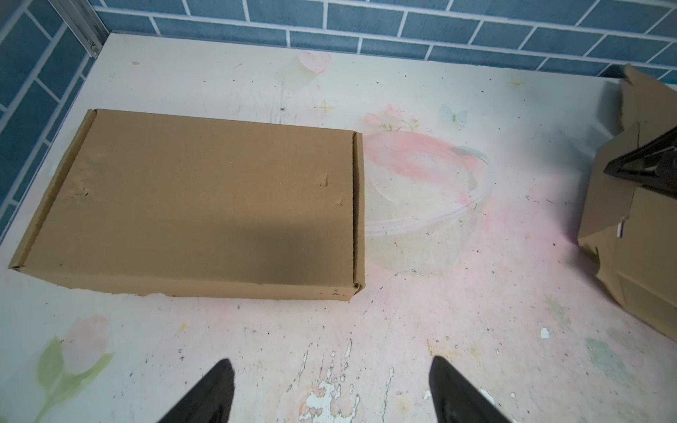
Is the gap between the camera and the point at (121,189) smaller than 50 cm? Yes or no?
Yes.
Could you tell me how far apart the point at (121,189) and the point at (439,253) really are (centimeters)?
roughly 33.3 cm
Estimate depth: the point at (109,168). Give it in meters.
About 0.228 m.
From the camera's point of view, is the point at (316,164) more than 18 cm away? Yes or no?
Yes.
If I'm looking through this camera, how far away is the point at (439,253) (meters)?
Depth: 0.277 m.
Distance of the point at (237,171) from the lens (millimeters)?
Looks like 238 mm.
